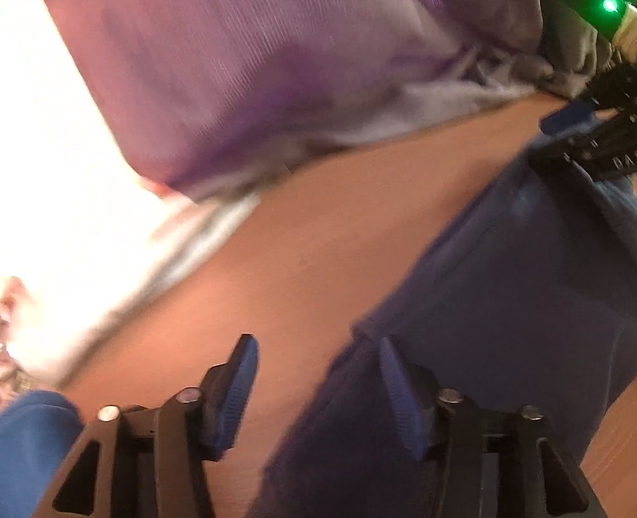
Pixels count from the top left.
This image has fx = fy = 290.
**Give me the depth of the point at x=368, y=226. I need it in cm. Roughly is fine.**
Estimated at 21 centimetres.

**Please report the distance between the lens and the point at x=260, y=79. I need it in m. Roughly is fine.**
I'd estimate 0.19 metres.

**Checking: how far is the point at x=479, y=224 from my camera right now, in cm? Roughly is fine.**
Depth: 16 centimetres.

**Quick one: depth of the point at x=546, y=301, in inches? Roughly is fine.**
Its depth is about 5 inches.

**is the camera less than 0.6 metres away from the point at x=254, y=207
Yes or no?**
Yes

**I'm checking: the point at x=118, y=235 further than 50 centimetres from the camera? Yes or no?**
No

